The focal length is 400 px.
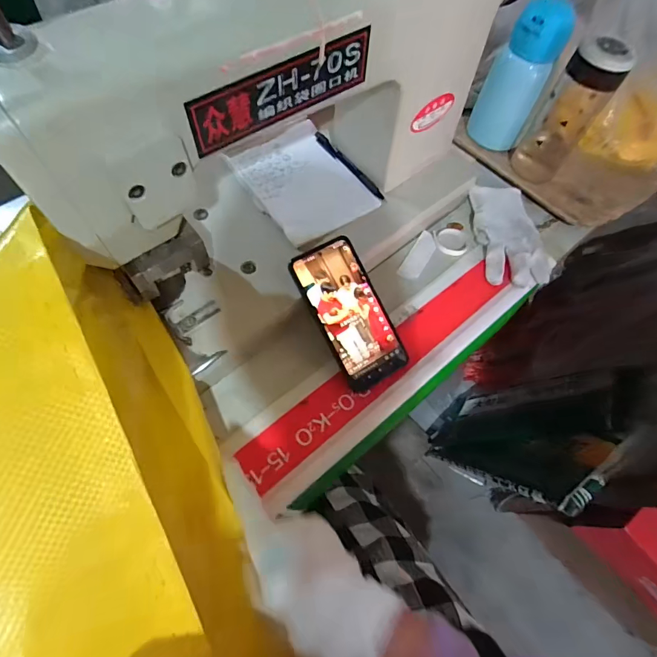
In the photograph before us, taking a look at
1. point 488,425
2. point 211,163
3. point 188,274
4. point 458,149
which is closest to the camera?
point 188,274

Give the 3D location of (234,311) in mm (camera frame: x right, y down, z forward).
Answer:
(-102, -18, 434)

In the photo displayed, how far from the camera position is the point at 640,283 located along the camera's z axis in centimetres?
81.7

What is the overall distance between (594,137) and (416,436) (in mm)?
831

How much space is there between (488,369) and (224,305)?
1.037 m

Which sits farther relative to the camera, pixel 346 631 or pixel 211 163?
pixel 211 163

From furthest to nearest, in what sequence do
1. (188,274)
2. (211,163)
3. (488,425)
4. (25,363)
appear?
(488,425) > (211,163) > (188,274) > (25,363)

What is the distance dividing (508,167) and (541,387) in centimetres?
72.1

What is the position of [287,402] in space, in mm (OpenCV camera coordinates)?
(-46, 83, 450)

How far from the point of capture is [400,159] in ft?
1.593

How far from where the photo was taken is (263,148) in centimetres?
53.2

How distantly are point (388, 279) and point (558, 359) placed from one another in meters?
0.759

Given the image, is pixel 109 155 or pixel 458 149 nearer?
pixel 109 155

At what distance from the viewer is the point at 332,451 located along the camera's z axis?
16.87 inches

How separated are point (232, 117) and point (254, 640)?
0.390 metres

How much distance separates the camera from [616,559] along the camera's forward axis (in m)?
0.742

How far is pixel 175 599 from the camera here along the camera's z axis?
0.783 ft

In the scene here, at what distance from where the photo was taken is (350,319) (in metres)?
0.451

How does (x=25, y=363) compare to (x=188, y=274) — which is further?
(x=188, y=274)

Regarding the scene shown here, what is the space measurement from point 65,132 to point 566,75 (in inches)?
21.71

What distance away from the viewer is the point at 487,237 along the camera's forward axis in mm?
549

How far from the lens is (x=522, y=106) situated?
0.560 metres

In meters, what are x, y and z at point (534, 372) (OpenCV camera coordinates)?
(0.576, 0.123, 1.123)
